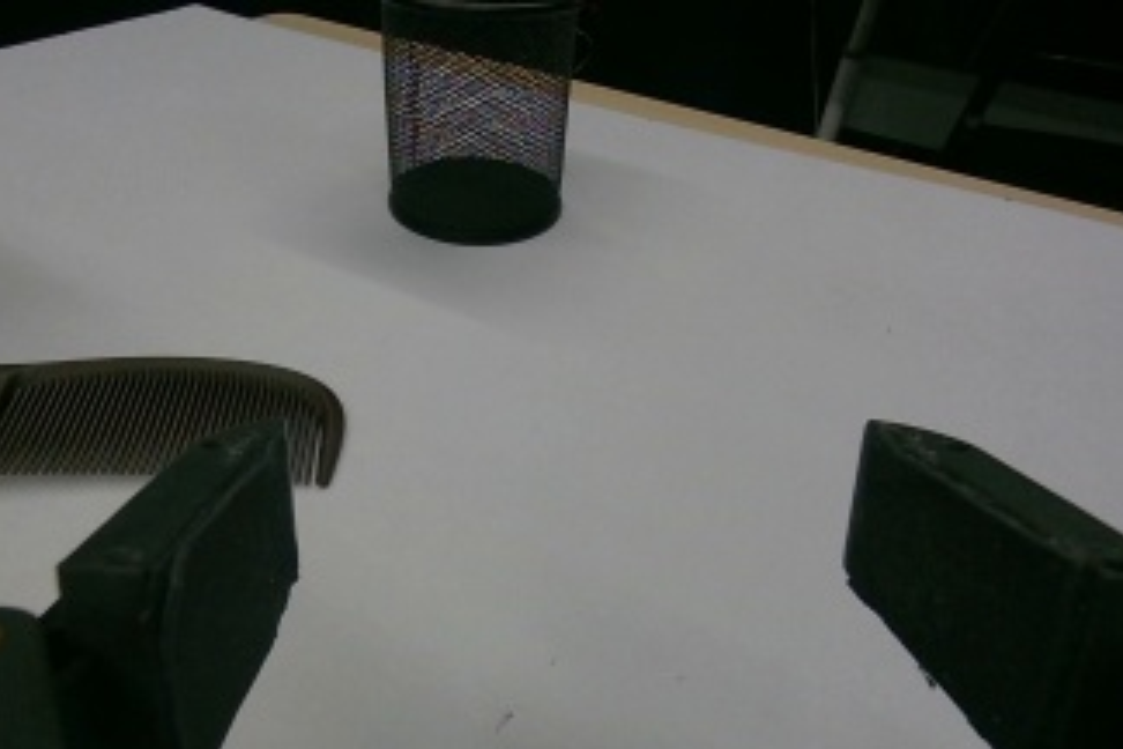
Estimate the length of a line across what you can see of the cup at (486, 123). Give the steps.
Physical span ~ 7.7 cm
Edges: (386, 123), (566, 123)
Span in the image = 566 - 386 = 180 px
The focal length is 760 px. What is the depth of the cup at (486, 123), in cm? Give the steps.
Distance = focal length * physical span / span in the image = 760 * 7.7 / 180 = 32.5 cm
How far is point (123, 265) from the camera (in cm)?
31.0
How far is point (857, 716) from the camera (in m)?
0.179
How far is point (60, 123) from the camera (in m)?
0.416
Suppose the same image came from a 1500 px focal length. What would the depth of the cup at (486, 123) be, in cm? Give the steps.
Distance = focal length * physical span / span in the image = 1500 * 7.7 / 180 = 64.2 cm
